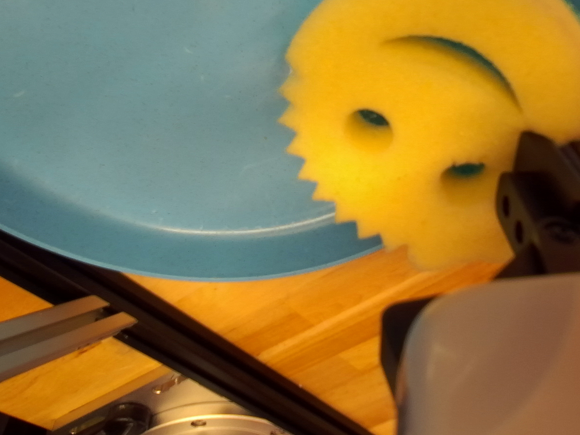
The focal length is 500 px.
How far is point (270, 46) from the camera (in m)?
0.190
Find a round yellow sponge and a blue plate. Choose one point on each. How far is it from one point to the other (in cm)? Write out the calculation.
Round yellow sponge: at (464, 18), depth ~ 13.1 cm
Blue plate: at (132, 95), depth ~ 19.5 cm
Difference across the image ~ 11.4 cm
Depth difference = 19.5 - 13.1 = 6.4 cm
Straight-line distance = sqrt(difference across the image**2 + depth difference**2) = sqrt(11.4**2 + 6.4**2) = 13.1 cm
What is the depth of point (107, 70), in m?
0.188
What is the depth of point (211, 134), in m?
0.209
